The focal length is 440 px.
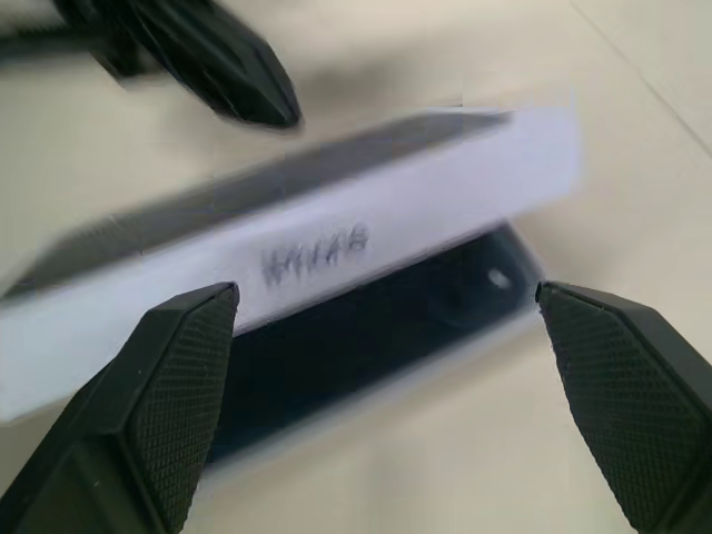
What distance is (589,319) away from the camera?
0.081m

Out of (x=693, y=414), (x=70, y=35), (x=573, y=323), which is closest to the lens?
(x=693, y=414)

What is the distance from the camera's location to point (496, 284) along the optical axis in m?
0.186

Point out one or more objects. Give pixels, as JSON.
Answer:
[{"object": "slim dark blue phone", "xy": [367, 339]}]

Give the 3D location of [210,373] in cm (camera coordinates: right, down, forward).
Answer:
(-2.6, 2.0, 8.2)

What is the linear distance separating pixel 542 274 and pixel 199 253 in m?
0.144

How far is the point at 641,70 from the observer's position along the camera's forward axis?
0.243m

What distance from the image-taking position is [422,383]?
0.171 meters

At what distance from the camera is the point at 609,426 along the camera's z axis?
7.4 centimetres

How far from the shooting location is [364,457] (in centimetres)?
15.9

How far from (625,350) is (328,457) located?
116 millimetres

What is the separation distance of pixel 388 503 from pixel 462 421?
4.0cm

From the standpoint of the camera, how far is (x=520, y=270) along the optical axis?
0.189 meters

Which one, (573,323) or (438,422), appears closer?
(573,323)

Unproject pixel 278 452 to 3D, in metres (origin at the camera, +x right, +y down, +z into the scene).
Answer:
(-0.026, 0.067, 0.157)

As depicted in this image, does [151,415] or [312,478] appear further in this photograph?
[312,478]

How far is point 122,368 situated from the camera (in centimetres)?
6.3

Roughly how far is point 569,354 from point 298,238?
0.235 ft
